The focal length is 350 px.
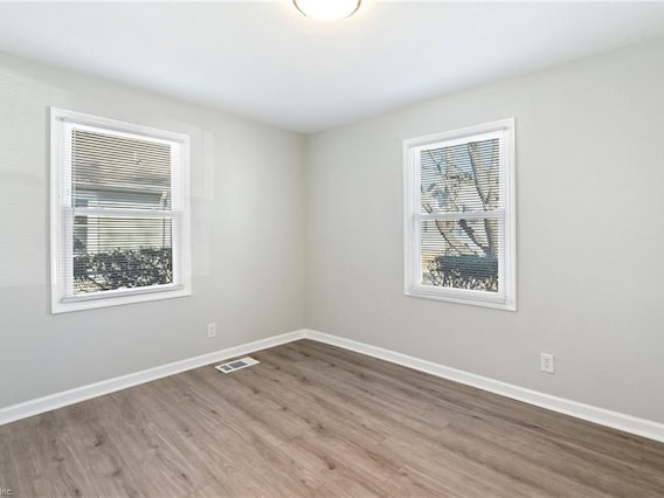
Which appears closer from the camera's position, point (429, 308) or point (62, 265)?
point (62, 265)

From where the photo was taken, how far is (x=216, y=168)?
11.7ft

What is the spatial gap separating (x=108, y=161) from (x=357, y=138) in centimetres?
233

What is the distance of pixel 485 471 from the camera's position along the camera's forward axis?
6.12 feet

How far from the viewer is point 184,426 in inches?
93.9

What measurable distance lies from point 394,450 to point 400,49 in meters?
2.55

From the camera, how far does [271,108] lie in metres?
3.45

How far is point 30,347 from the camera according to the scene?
2588mm

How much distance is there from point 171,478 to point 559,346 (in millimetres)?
2605

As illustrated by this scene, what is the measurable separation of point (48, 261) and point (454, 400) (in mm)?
3196

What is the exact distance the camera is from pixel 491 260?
2879 millimetres

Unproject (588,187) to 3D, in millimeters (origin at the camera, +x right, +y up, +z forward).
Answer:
(1758, 420, 2339)

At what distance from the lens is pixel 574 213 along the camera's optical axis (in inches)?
94.6

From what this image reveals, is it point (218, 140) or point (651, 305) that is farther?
point (218, 140)

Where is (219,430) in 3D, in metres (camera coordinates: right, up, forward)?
(-0.73, -1.18, 2.32)

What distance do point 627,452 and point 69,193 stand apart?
13.5 feet

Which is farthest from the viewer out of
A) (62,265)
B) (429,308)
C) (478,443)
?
(429,308)

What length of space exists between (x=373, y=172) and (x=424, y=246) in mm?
955

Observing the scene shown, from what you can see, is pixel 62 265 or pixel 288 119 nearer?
pixel 62 265

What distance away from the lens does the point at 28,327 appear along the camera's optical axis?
258cm

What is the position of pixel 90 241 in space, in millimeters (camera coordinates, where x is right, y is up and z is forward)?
(-1919, 60, 2890)

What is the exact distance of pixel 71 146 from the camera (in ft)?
9.15

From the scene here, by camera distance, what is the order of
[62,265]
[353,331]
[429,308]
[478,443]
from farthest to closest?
[353,331]
[429,308]
[62,265]
[478,443]
